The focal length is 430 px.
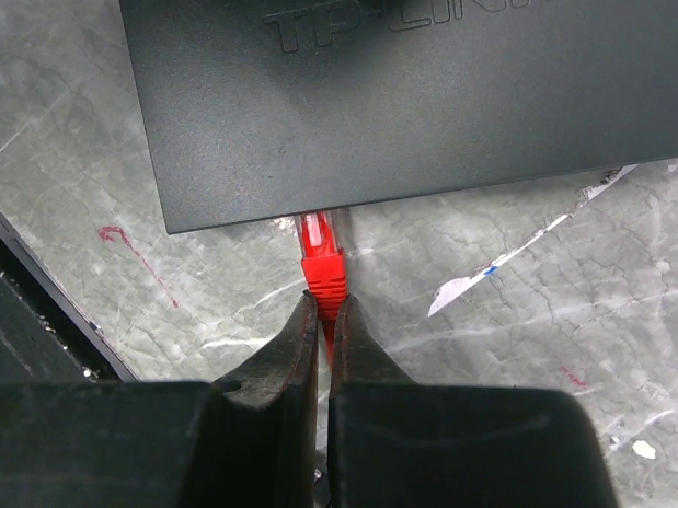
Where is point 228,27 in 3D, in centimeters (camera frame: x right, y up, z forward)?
(-3.0, 6.1, 11.5)

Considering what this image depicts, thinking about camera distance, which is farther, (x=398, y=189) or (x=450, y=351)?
(x=450, y=351)

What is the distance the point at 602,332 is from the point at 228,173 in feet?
0.432

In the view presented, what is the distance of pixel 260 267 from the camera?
154 millimetres

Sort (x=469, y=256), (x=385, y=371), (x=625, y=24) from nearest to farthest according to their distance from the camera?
(x=385, y=371) < (x=625, y=24) < (x=469, y=256)

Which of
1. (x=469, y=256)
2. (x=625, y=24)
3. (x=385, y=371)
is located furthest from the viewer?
(x=469, y=256)

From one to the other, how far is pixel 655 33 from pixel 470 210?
66 millimetres

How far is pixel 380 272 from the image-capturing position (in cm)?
14.9

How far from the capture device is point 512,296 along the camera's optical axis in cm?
14.5

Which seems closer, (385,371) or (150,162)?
(385,371)

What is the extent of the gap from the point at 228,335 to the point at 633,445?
0.489 feet

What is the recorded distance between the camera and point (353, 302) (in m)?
0.133

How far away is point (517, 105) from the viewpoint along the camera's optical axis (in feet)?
0.371

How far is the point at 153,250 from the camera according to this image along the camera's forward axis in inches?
6.22

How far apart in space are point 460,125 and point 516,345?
79mm

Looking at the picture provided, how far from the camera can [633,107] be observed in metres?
0.110

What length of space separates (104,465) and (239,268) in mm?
126

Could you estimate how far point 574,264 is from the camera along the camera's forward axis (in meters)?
0.141

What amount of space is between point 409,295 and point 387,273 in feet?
0.035

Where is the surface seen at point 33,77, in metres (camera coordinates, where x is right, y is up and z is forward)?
(-0.109, 0.063, 0.153)

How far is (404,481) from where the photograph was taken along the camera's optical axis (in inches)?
1.17

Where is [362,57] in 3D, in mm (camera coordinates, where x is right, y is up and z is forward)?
(6, 52, 113)

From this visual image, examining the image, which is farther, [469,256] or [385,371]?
[469,256]
